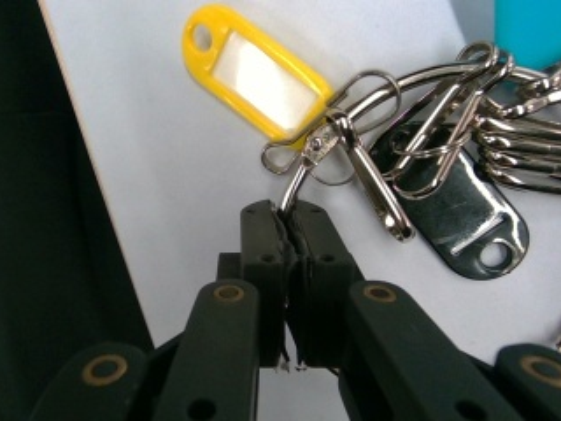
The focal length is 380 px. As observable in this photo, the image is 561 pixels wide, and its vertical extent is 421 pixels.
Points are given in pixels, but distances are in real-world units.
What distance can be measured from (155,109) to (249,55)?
0.107ft

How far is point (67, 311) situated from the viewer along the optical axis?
0.642 ft

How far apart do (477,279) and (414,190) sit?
3.0 cm

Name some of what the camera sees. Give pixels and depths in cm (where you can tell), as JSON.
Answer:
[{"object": "yellow tag", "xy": [258, 72], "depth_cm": 10.4}, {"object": "black tag", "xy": [458, 211], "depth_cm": 10.4}, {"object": "big key ring", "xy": [295, 186]}]

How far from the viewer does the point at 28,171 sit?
19.0 cm

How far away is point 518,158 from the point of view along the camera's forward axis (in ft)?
0.324

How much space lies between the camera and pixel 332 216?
110mm

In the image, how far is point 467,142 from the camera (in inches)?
4.00

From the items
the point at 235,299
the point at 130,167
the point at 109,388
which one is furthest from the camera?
the point at 130,167

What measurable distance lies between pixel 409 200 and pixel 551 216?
3.6 cm

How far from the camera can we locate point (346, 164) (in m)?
0.108

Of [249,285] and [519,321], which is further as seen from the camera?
[519,321]

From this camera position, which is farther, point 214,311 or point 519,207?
point 519,207

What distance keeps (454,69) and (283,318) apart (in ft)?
0.233

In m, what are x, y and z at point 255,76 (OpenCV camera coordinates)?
(-0.007, -0.037, 0.104)

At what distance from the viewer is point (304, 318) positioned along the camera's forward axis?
81mm

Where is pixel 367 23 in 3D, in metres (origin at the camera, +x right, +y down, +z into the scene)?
(0.023, -0.050, 0.104)

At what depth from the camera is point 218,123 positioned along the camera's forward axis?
11.1 centimetres
